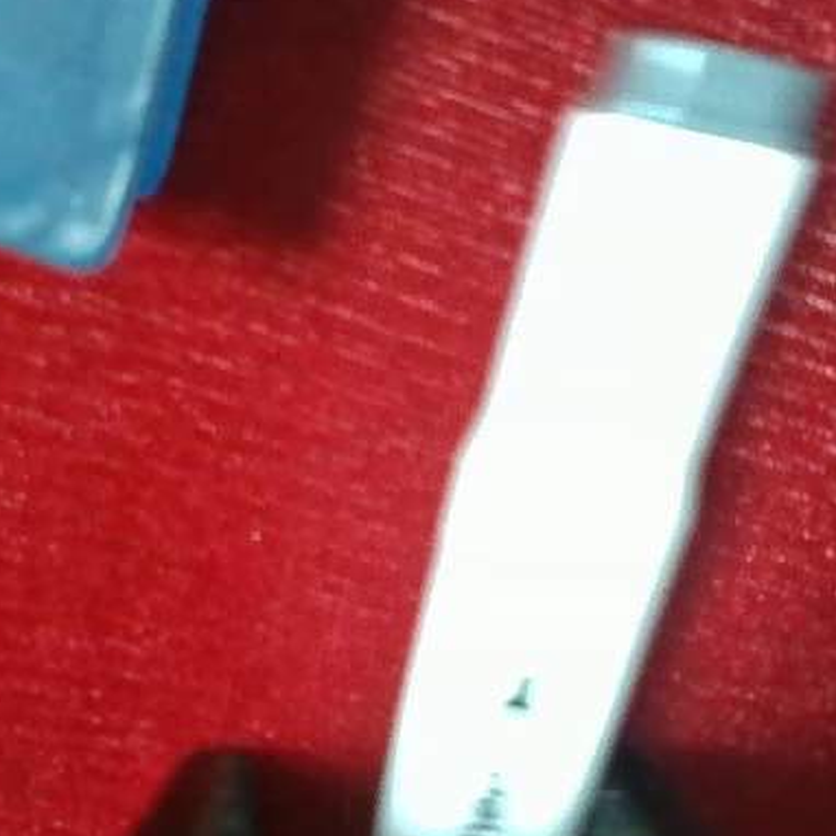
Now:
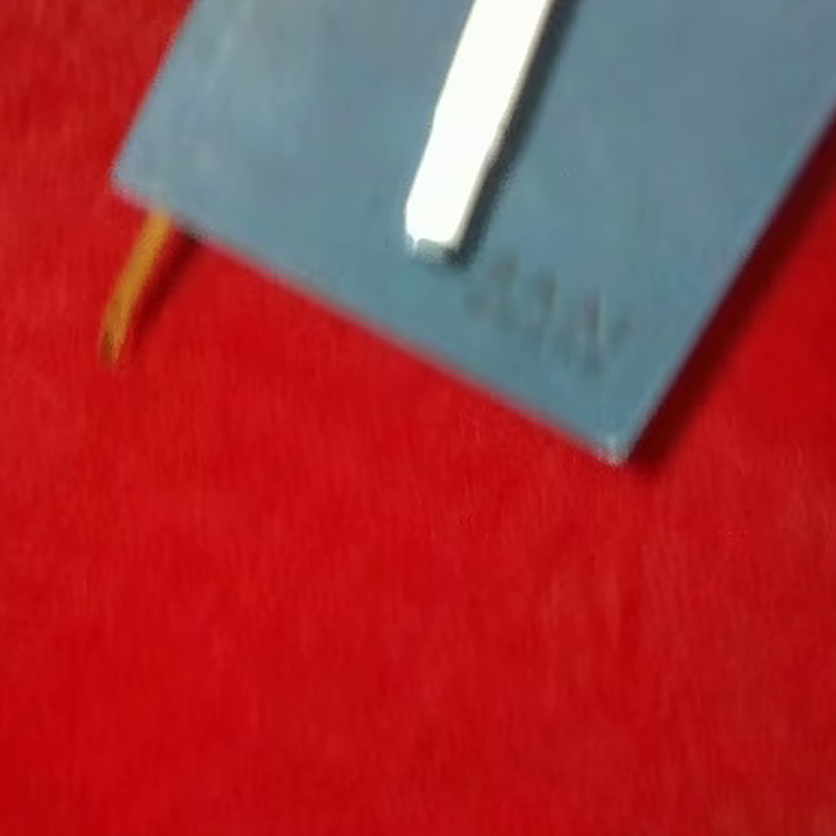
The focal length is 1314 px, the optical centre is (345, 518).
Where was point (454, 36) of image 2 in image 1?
out of view
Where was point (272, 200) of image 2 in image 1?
out of view
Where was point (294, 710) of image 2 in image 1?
out of view
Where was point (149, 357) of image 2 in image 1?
out of view
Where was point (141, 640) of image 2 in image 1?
out of view
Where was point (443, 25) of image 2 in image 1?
out of view
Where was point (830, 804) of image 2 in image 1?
out of view
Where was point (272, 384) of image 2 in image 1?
out of view
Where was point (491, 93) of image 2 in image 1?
out of view
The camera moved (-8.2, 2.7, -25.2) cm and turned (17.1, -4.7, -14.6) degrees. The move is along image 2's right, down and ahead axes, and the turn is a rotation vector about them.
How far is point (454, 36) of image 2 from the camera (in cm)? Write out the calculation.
Same point in image 1: out of view, so can't triangulate
Depth: about 32.7 cm
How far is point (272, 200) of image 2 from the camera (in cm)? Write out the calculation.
Same point in image 1: out of view, so can't triangulate
Depth: about 33.9 cm
